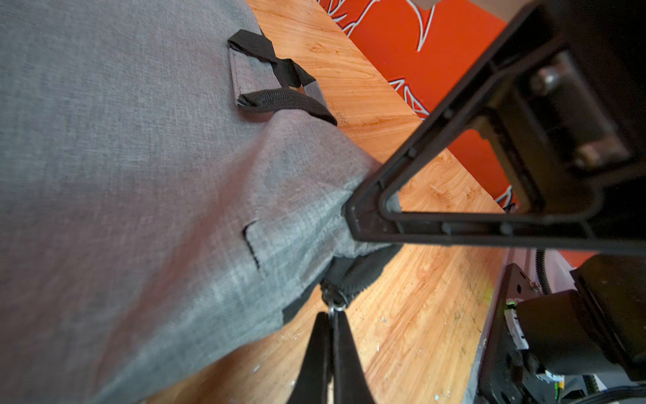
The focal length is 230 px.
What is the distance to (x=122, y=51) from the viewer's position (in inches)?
5.31

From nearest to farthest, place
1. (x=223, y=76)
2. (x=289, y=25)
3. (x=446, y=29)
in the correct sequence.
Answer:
(x=223, y=76) → (x=289, y=25) → (x=446, y=29)

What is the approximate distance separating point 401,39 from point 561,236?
0.590 m

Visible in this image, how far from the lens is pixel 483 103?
0.256 ft

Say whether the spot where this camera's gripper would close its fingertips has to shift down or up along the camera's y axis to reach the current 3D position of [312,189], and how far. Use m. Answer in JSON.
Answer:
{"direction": "up", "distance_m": 0.054}

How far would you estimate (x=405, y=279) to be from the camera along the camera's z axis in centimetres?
21.3

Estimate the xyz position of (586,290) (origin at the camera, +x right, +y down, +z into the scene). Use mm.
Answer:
(231, 77, 199)

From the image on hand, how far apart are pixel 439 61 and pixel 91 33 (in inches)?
21.72

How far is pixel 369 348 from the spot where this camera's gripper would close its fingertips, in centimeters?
8.7

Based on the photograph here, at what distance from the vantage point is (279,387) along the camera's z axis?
124 mm

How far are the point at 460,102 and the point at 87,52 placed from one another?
18.5 centimetres

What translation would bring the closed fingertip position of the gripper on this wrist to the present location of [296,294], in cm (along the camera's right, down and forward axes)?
(-1.2, -1.1, 0.3)

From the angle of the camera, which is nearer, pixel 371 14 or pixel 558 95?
pixel 558 95

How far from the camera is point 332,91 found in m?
0.345

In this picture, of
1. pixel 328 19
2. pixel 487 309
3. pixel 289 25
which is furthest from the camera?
pixel 328 19

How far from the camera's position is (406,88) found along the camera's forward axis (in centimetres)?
54.3

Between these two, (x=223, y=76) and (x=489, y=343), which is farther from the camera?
(x=489, y=343)

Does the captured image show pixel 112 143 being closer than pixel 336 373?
No

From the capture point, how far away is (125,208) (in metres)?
0.093

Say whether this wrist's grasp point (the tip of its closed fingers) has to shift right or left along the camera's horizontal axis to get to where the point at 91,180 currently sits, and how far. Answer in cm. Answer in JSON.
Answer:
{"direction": "left", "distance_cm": 9.7}

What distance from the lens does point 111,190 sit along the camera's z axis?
95 millimetres

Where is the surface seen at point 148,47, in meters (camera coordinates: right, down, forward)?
(-0.118, -0.093, 0.150)

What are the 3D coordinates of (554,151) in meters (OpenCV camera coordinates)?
(0.069, -0.013, 0.067)

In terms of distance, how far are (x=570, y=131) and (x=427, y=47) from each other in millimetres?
539

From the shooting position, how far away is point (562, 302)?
0.212 metres

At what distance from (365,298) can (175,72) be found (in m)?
0.208
